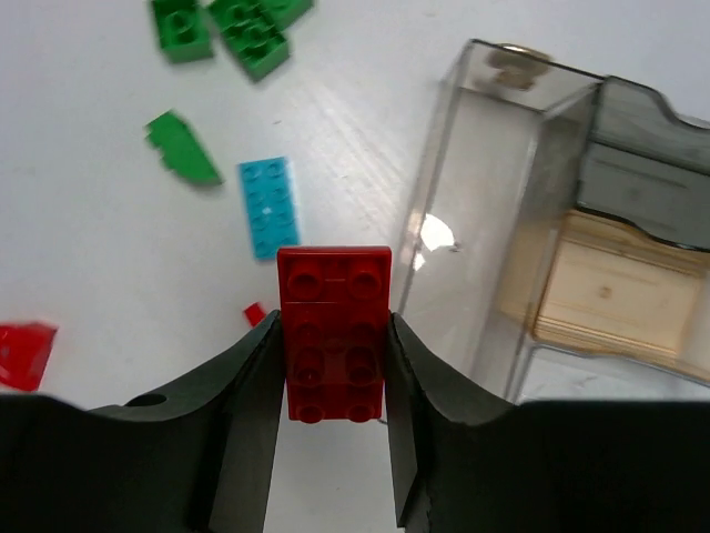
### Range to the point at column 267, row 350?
4.3 inches

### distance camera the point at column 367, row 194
12.0 inches

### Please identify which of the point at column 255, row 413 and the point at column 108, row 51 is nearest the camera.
the point at column 255, row 413

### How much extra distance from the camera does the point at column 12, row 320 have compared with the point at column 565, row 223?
1.9 inches

